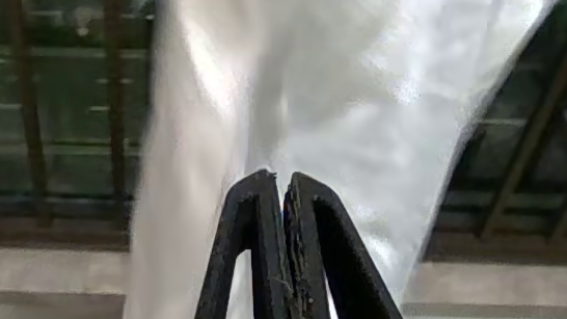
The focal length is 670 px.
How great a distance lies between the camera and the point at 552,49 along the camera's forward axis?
98.1 centimetres

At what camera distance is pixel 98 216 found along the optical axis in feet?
3.616

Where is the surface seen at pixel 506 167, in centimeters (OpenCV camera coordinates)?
(35.0, 1.6, 110.1)

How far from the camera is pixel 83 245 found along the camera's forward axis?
110.3 cm

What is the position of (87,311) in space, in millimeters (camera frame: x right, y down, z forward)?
(-340, 263, 1131)

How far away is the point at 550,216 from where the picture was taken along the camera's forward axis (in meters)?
1.199

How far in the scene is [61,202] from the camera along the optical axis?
109.0cm

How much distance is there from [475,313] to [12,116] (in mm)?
819

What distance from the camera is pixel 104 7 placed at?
2.862ft

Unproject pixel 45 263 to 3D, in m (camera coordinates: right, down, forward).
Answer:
(-0.396, 0.173, 1.083)

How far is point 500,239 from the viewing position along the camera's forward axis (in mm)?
1182

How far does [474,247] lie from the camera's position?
3.839 feet

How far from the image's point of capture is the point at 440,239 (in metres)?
1.171
